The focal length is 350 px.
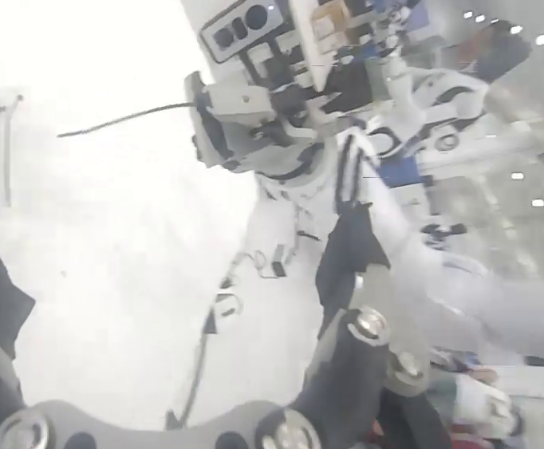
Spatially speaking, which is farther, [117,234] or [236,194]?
[236,194]

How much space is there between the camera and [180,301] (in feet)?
1.516

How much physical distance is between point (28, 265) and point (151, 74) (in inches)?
13.57

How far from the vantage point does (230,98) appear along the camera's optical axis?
20.9cm

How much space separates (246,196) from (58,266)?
0.468 m

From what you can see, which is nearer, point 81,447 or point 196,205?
point 81,447

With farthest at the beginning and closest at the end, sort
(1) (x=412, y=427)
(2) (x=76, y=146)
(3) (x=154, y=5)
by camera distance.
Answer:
(3) (x=154, y=5), (2) (x=76, y=146), (1) (x=412, y=427)

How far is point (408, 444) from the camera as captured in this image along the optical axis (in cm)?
8.6

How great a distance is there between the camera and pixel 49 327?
0.892ft

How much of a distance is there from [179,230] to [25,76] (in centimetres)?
27.7

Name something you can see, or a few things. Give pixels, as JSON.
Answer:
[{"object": "zip tie", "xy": [120, 120]}]

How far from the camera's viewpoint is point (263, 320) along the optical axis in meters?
2.319

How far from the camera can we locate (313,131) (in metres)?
0.259

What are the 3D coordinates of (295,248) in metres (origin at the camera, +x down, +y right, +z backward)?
(0.182, 0.136, -3.132)

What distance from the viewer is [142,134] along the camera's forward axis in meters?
0.442

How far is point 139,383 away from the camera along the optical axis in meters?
0.367

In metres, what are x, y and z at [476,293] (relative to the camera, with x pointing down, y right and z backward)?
(0.082, 0.239, -0.558)

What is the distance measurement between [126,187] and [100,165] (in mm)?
45
